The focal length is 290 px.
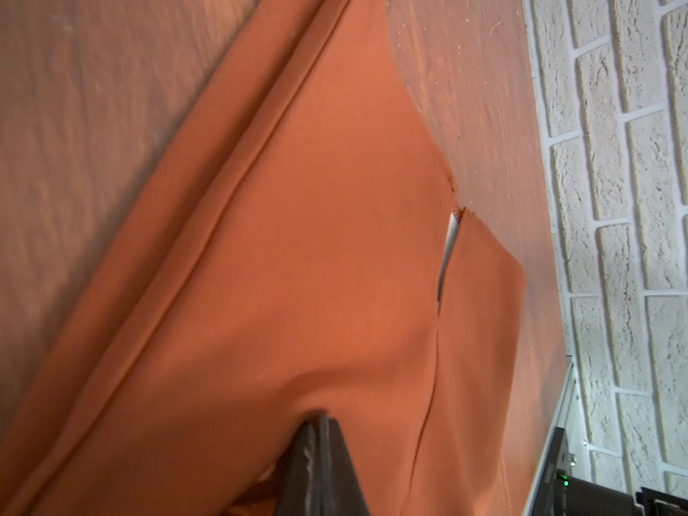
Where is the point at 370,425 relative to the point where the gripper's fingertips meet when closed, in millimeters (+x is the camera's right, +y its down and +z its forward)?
(18, 10, 22)

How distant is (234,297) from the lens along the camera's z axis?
78 millimetres

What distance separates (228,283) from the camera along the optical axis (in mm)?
76

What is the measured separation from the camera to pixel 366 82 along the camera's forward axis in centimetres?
13.4

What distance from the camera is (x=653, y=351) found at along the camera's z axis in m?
0.50

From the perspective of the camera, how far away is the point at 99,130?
0.204 feet

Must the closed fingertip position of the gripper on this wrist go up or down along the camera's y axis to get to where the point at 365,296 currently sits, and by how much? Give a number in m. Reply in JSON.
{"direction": "up", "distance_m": 0.037}

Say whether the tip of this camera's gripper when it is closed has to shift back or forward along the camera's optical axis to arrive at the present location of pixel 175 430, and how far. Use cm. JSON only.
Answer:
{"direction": "back", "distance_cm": 2.9}

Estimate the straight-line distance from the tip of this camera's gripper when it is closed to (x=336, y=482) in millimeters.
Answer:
30

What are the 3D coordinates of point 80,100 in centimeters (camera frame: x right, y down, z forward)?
(-5.9, -3.3, 6.0)

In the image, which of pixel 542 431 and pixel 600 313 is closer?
pixel 542 431

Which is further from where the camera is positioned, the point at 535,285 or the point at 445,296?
the point at 535,285

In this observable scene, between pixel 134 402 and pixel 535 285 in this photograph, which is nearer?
pixel 134 402

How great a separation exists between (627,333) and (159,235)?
693 mm

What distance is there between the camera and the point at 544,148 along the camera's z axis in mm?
546

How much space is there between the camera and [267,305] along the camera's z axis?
0.278 feet

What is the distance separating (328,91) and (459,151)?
0.15 meters

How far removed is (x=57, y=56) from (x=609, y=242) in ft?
2.21

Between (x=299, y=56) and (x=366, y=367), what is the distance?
0.11m

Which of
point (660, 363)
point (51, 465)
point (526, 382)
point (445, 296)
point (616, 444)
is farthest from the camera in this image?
point (616, 444)

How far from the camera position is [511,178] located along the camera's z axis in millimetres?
344

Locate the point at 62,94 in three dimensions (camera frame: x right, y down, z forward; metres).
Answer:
(-0.061, -0.033, 0.058)

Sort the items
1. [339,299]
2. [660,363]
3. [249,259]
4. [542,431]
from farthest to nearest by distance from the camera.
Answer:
[660,363]
[542,431]
[339,299]
[249,259]

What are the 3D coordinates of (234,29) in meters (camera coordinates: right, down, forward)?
(-0.034, -0.066, 0.088)

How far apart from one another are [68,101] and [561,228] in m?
0.66

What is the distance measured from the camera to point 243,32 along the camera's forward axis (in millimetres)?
90
